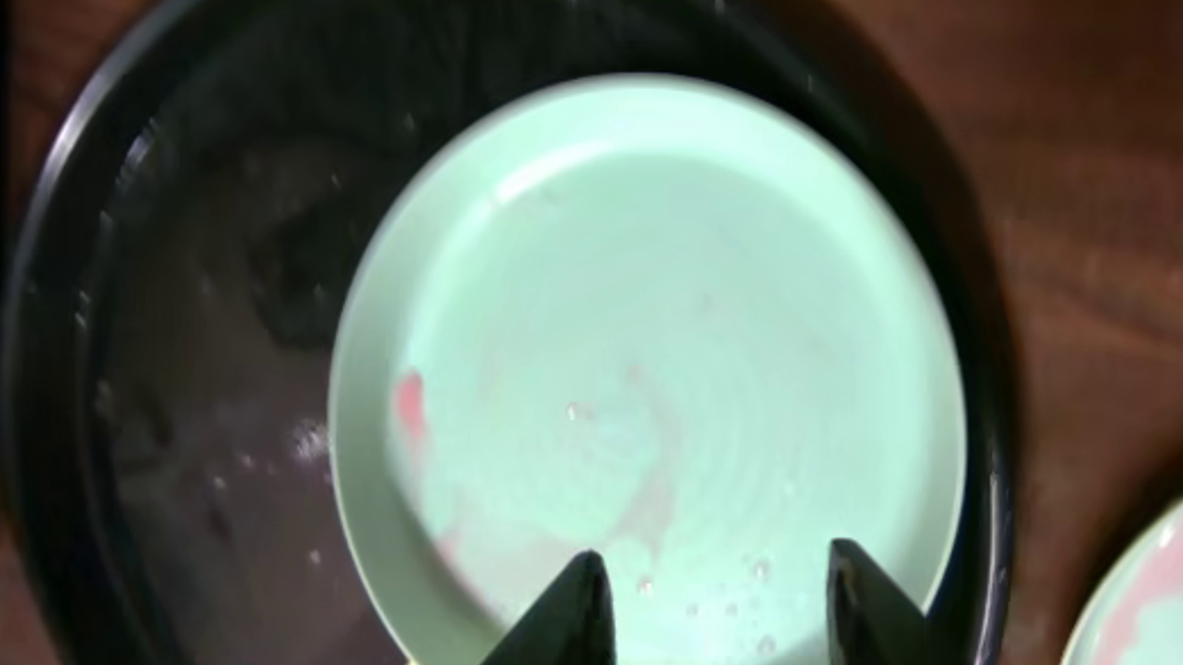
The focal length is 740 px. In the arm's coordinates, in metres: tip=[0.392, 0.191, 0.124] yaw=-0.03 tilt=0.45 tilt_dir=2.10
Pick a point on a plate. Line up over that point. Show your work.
Plate: at (645, 375)
Spot straight below the gripper: (801, 440)
Gap right in the image ≈ -0.048 m
Gap up in the image ≈ 0.017 m
Image right, in the arm's axes = (cos(yaw), sin(yaw)) = (cos(-0.03), sin(-0.03)) = (1.000, -0.030)
Image up, in the arm's axes = (-sin(yaw), cos(yaw)) = (0.030, 1.000)
Move = gap right × image right + gap up × image up = -0.048 × (1.000, -0.030) + 0.017 × (0.030, 1.000) = (-0.047, 0.018) m
Target = tip + move = (0.392, 0.191) + (-0.047, 0.018) = (0.345, 0.209) m
Length of the move = √((-0.047)² + 0.018²) = 0.050 m
Lined up before moving (within 0.02 m)? 0.050 ≥ 0.02, so no
